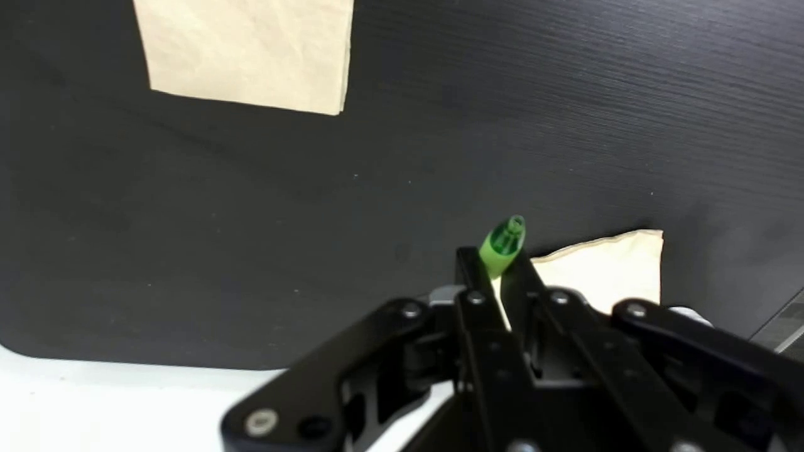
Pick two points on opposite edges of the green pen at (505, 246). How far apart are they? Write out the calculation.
Actual span ~ 1.2 cm
Edge pixels: (488, 233), (517, 255)
Span in pixels = sqrt((517 - 488)**2 + (255 - 233)**2) = 36 px
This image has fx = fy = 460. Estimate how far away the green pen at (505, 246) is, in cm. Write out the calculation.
Depth = focal length * actual span / span in pixels = 460 * 1.2 / 36 = 15.3 cm
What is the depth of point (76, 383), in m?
0.395
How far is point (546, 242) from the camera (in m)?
0.360
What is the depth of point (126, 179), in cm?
29.1
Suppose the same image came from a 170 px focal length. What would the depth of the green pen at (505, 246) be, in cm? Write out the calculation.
Depth = focal length * actual span / span in pixels = 170 * 1.2 / 36 = 5.7 cm
